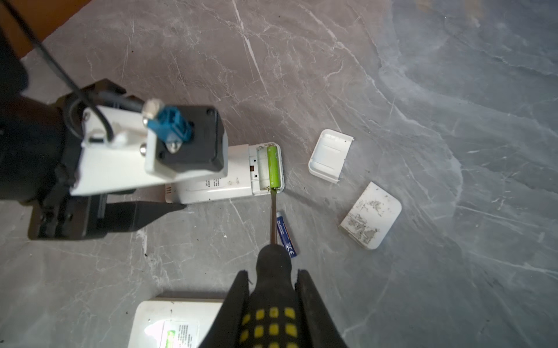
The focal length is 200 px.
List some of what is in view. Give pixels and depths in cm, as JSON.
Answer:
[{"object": "green battery", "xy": [273, 165], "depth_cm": 20.9}, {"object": "black-and-yellow-handled screwdriver", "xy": [273, 301], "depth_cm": 6.7}, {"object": "blue-labelled battery", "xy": [285, 233], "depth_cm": 19.1}]

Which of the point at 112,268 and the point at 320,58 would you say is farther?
the point at 320,58

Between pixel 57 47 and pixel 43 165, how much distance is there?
45.7cm

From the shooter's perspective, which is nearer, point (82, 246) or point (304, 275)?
point (304, 275)

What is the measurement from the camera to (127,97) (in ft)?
0.49

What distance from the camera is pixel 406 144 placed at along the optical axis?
8.75 inches

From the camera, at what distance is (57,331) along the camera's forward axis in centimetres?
19.0

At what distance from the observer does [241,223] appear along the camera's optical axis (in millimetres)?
209

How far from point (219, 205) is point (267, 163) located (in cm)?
7.0

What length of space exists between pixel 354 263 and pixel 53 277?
1.031 feet

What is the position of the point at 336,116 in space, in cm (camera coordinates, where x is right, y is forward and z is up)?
(8.1, 24.7, 6.1)

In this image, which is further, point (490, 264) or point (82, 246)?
point (82, 246)

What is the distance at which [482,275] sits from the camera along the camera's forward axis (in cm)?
16.8

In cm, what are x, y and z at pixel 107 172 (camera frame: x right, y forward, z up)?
(-9.6, 11.4, -0.2)

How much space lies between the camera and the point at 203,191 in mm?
206

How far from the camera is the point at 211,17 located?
0.36 metres

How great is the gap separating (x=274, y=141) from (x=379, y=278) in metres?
0.17

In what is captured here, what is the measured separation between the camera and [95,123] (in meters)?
0.10
